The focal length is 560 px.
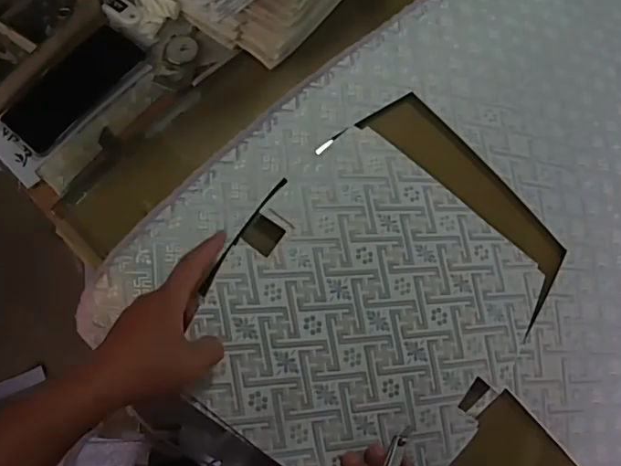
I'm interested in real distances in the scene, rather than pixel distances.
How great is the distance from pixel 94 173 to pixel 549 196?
489mm

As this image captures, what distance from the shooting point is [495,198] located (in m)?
0.58

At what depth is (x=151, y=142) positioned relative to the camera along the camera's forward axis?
1.818 feet

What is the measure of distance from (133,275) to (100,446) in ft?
3.07

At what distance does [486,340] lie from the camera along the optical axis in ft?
1.73

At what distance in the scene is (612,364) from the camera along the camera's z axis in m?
0.56

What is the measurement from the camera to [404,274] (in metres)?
0.53

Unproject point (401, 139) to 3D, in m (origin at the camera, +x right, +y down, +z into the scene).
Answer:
(0.095, -0.099, 0.579)

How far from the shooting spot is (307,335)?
0.49m

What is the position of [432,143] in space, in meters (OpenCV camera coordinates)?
(0.130, -0.098, 0.590)

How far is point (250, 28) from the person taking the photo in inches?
21.65

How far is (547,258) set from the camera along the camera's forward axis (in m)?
0.57

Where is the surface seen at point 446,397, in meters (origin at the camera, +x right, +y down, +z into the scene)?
(0.131, 0.152, 0.503)

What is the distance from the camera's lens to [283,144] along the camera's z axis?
0.55 m

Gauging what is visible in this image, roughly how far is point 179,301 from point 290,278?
120 millimetres

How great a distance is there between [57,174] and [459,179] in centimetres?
41.3
